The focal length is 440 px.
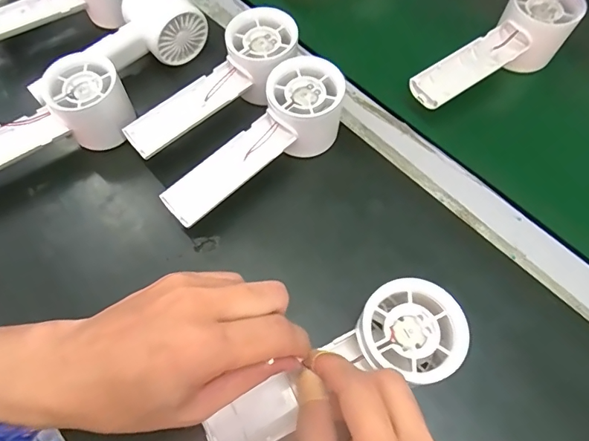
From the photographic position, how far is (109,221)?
13.25 inches

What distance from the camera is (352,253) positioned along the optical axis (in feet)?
1.088

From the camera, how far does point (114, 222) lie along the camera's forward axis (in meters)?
0.337

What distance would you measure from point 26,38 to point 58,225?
20.5 centimetres

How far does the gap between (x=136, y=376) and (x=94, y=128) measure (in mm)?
225

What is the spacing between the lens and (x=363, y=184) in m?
0.345

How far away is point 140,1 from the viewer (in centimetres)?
37.0

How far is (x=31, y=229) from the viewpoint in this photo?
13.35 inches

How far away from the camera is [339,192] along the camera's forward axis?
1.128 ft

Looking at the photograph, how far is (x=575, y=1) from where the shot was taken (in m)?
0.380

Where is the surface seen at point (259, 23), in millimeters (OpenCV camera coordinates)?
(-29, -162, 357)

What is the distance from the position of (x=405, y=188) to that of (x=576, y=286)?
0.135 meters

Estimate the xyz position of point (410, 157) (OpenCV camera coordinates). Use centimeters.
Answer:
(9.6, -5.2, 36.7)

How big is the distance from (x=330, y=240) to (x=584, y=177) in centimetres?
23.6

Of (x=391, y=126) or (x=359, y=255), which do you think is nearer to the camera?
(x=359, y=255)

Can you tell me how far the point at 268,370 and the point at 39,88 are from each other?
11.19 inches

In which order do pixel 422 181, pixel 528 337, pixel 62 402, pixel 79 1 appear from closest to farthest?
pixel 62 402 < pixel 528 337 < pixel 422 181 < pixel 79 1

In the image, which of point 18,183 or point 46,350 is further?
point 18,183

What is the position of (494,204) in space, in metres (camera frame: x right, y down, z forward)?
(0.153, -0.012, 0.344)

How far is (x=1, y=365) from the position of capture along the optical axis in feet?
0.677

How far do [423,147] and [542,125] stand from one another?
0.395 feet

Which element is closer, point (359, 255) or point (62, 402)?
point (62, 402)

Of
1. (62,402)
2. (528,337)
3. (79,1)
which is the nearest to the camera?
(62,402)
